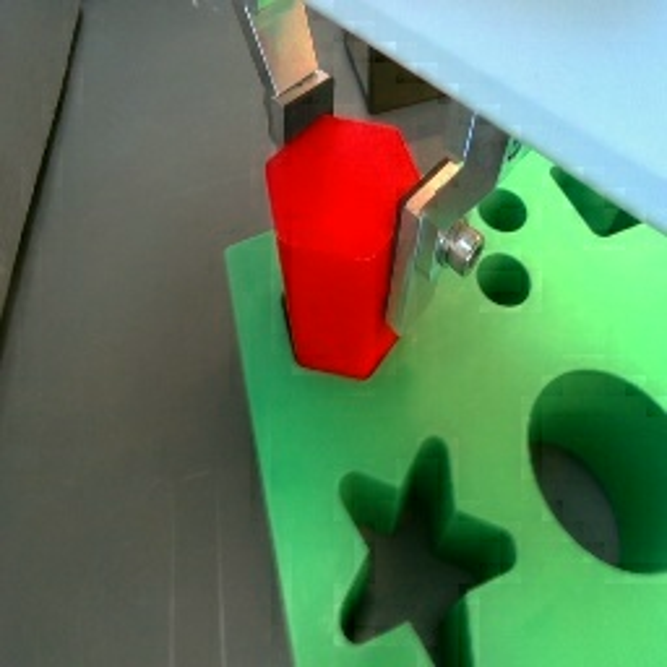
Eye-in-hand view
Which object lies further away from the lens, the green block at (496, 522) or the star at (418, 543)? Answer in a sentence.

I think the star.

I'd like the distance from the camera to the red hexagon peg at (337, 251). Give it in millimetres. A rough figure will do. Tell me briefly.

109 mm from the camera.

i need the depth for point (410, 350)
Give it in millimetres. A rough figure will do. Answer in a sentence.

It's about 154 mm away.

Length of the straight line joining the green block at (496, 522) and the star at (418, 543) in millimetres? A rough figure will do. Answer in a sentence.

I get 48 mm.

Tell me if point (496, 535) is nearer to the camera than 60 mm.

no

